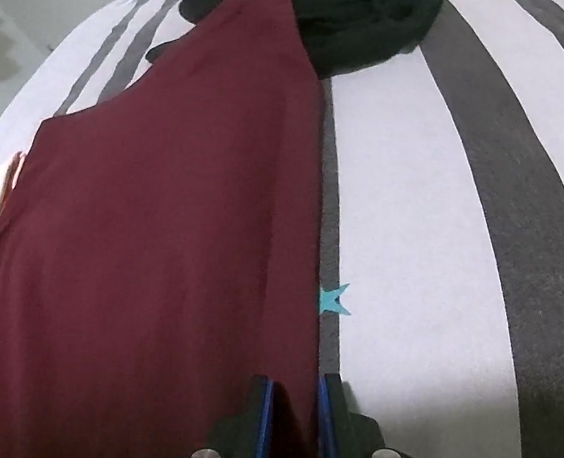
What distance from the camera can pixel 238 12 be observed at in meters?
0.231

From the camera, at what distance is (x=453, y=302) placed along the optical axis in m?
0.122

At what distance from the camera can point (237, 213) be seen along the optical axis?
0.541 feet

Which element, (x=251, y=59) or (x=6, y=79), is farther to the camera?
(x=6, y=79)

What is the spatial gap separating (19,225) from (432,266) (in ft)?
0.933

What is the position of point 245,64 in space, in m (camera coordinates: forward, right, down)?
(0.227, -0.023, -0.106)

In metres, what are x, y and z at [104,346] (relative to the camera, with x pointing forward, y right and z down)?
(0.153, -0.081, 0.051)

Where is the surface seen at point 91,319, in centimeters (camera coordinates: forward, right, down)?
(16.5, -9.4, 4.1)

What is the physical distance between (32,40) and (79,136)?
2357 millimetres

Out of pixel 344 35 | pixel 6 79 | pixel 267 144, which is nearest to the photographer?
pixel 267 144

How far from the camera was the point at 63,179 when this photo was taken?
252 mm

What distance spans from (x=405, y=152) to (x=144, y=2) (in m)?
0.647

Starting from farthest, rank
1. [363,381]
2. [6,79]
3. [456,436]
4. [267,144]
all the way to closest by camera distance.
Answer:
[6,79] → [267,144] → [363,381] → [456,436]

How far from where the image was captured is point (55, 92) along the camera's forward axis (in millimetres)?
468

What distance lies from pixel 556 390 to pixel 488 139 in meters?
0.116

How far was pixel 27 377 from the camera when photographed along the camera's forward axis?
159mm

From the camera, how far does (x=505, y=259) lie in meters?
0.124

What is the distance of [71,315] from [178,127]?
0.406 ft

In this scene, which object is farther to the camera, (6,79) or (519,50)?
(6,79)

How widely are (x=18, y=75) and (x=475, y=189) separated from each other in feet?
8.050

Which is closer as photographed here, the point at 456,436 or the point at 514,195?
the point at 456,436

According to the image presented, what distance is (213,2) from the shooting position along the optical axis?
0.313 metres

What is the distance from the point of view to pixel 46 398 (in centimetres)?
14.8
